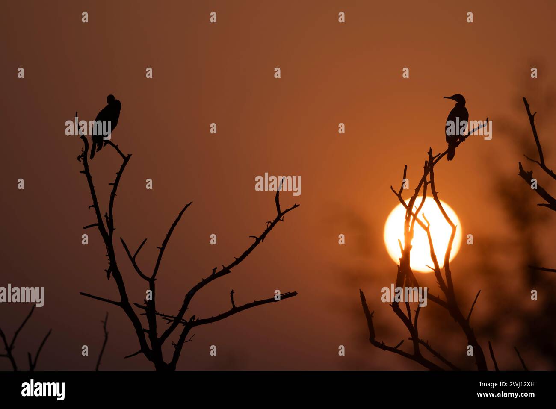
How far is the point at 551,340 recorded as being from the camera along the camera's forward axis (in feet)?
54.2

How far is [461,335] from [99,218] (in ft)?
57.2

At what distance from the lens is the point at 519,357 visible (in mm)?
2488

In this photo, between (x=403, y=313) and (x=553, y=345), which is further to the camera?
(x=553, y=345)

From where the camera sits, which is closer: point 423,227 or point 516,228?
point 423,227

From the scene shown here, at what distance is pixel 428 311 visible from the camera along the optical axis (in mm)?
17781

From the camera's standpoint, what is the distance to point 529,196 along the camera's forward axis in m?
16.3

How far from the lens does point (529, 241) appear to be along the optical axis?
52.6 feet

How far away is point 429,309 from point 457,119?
35.3 ft

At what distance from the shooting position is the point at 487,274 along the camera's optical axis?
16.6 m

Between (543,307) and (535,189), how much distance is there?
16.6 meters

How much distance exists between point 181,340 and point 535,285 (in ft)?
55.1

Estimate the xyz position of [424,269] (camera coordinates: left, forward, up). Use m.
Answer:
(-4.26, 15.09, -1.91)

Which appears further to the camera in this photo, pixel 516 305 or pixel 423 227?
pixel 516 305

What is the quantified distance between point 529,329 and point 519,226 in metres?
3.54

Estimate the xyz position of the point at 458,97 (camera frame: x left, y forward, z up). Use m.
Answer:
(-3.10, 8.88, 1.85)

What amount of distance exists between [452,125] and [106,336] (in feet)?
22.0

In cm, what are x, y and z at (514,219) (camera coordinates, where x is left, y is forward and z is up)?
(-747, 1633, -49)

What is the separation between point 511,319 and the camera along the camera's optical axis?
17.2m

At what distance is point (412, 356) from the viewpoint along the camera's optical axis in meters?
2.27

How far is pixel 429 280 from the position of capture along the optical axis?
50.3 feet
